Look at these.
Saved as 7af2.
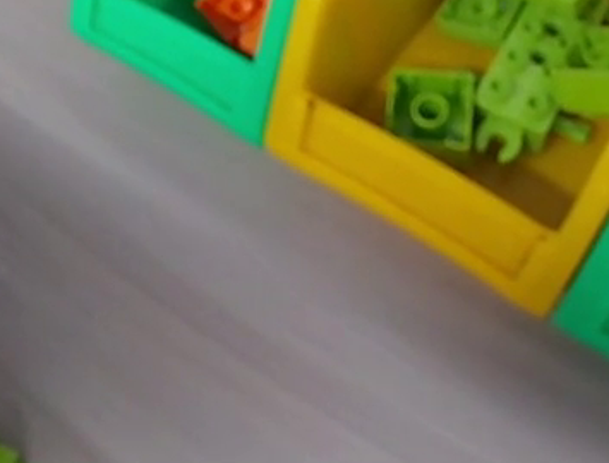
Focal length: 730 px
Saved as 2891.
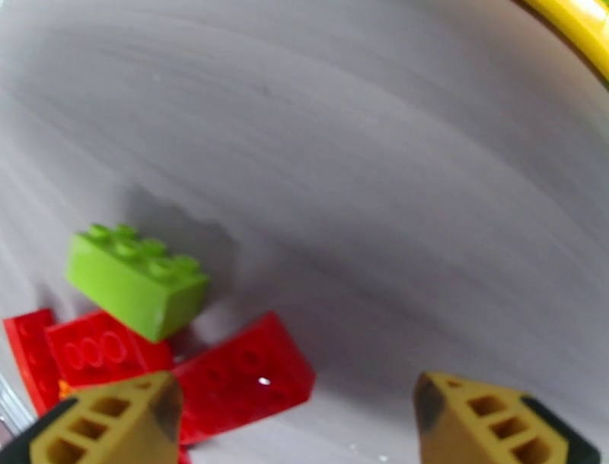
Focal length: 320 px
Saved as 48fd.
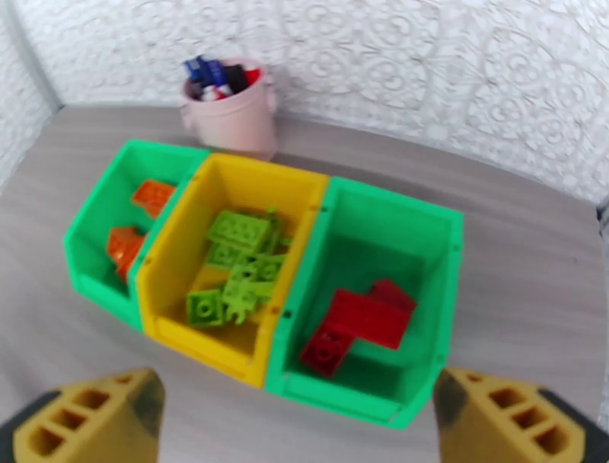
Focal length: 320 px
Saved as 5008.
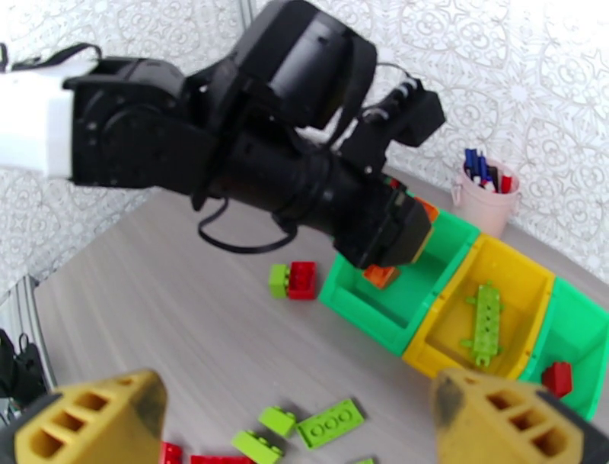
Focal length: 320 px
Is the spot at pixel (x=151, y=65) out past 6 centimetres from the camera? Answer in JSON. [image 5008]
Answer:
{"result": true}
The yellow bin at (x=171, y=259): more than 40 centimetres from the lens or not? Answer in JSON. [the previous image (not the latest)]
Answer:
{"result": false}
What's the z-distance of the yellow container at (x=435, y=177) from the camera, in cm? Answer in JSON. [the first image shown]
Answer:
{"result_cm": 23.3}
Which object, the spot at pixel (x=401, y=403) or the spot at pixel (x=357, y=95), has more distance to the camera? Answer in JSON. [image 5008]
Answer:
{"result": "spot at pixel (x=401, y=403)"}
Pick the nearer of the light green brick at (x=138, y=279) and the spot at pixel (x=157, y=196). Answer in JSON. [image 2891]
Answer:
{"result": "light green brick at (x=138, y=279)"}
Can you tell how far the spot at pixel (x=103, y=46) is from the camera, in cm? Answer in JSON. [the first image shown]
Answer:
{"result_cm": 29.9}
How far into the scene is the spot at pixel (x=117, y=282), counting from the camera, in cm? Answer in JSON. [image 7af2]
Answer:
{"result_cm": 29.4}
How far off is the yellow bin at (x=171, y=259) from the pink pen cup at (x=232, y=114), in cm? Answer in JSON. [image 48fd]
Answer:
{"result_cm": 15.1}
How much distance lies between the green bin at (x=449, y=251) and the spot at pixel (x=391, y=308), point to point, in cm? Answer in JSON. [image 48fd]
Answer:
{"result_cm": 6.5}
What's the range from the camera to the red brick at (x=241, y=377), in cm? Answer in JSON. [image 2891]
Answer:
{"result_cm": 9.9}
